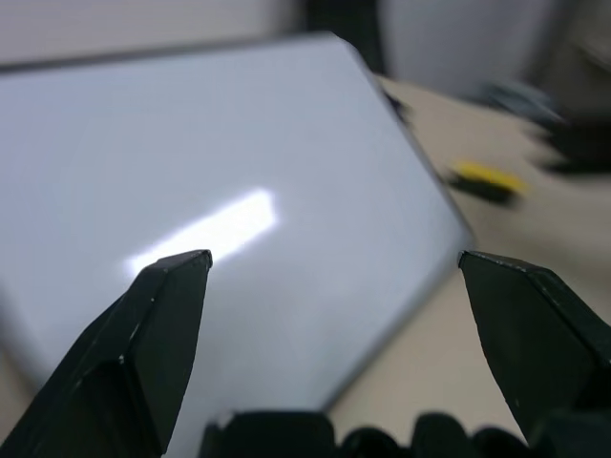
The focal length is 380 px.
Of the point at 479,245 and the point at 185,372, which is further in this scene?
the point at 479,245

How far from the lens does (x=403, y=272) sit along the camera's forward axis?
0.256m

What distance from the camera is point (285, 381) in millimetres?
179

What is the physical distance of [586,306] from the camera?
0.222 ft

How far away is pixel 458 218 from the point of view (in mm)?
330

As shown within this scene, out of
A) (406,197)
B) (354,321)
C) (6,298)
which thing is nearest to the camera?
(6,298)

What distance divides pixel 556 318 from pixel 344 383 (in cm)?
15.1

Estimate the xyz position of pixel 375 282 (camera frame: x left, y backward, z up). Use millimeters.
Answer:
(-44, -237, -33)

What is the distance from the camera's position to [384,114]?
0.313 metres

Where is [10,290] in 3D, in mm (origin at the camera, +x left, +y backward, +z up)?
(105, -133, -21)

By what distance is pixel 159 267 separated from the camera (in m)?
0.078

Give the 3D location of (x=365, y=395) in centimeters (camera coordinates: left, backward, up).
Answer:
(-3.2, -20.2, -8.9)

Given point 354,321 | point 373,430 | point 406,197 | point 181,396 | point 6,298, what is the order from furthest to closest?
point 406,197 > point 354,321 > point 6,298 > point 181,396 > point 373,430

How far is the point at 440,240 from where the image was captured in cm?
29.6

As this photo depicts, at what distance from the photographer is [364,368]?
8.32 inches

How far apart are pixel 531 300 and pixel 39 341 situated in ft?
0.501

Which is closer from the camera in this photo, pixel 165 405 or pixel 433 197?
pixel 165 405

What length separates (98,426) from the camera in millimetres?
58

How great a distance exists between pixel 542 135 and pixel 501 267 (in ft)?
0.815

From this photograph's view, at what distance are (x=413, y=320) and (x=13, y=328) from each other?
0.209 m

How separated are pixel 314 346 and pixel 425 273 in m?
0.114
